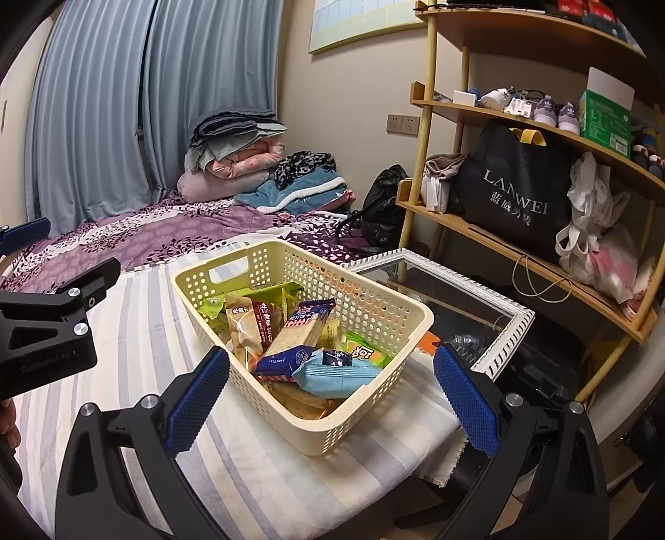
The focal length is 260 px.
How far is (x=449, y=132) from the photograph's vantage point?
786 millimetres

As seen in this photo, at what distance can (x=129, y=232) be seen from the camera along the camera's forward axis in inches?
36.33

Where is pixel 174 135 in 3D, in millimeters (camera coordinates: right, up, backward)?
(-1015, 894, -1236)

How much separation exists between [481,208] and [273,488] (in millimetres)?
683

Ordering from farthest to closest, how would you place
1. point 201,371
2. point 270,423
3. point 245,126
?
1. point 245,126
2. point 270,423
3. point 201,371

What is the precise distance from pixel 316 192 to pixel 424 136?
2.409 feet

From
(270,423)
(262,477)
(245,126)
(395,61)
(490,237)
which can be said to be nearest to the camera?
(262,477)

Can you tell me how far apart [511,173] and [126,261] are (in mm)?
1183

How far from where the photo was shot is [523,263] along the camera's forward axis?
0.454 m

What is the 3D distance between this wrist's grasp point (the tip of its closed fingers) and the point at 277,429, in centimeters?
16.4

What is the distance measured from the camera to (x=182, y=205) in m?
1.246

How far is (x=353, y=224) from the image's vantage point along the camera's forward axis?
101.2 cm

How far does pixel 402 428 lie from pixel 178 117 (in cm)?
185.1

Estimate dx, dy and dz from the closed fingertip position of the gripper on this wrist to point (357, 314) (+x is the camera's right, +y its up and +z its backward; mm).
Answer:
(33, -18, -207)

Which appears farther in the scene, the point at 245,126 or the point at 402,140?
the point at 245,126

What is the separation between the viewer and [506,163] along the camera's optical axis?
439mm

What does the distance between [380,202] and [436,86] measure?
0.544 metres

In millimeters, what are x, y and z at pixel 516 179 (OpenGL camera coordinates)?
(401, 206, -420)

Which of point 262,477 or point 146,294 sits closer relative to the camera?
point 262,477

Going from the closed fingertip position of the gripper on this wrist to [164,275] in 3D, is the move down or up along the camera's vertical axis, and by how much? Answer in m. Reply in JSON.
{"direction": "up", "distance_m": 0.032}

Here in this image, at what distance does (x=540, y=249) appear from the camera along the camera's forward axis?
1.463ft

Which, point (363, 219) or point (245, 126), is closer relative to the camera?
point (363, 219)

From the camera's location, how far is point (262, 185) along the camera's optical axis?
1389 mm

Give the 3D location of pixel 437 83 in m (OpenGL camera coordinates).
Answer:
(0.407, 0.739, -0.724)

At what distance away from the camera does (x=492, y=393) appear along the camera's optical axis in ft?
0.229

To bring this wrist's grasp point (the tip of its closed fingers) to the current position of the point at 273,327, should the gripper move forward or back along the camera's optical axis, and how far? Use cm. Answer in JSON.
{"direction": "forward", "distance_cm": 14.6}

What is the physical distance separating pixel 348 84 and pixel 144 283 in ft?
4.262
